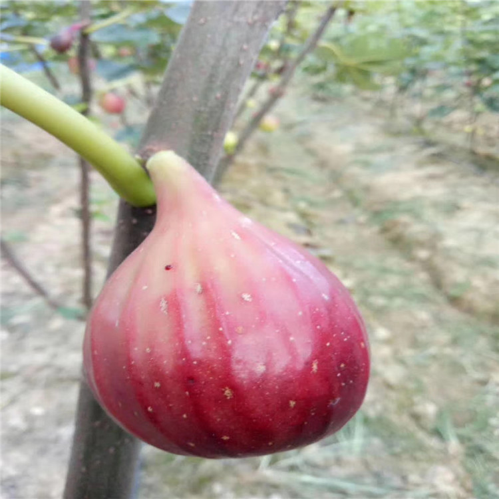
the thin twig seen at [278, 89] camera range	939 millimetres.
the thin twig seen at [278, 89] grasp width	12 millimetres.
